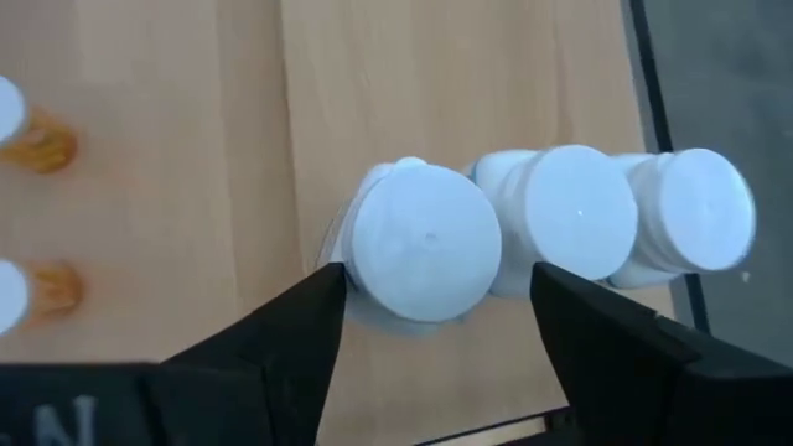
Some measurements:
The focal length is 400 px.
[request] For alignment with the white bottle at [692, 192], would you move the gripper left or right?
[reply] Right, that's it.
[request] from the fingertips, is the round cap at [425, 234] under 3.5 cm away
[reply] Yes.
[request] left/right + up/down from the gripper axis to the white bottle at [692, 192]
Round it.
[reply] It's 8 cm to the right and 2 cm up.
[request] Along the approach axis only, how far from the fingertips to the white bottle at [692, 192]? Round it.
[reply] That'd be 3 cm.
